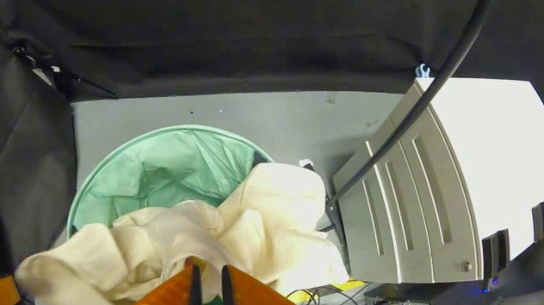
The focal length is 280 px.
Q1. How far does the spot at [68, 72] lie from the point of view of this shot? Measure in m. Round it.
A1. 0.79 meters.

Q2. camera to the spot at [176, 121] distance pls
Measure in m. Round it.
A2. 1.06 meters.

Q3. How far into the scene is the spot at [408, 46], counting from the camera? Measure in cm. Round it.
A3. 95 centimeters.

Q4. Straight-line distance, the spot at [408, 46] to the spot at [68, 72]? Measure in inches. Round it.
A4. 53 inches.

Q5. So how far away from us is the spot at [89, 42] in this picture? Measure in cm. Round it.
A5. 70 centimeters.

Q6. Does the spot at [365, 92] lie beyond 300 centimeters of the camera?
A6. No.

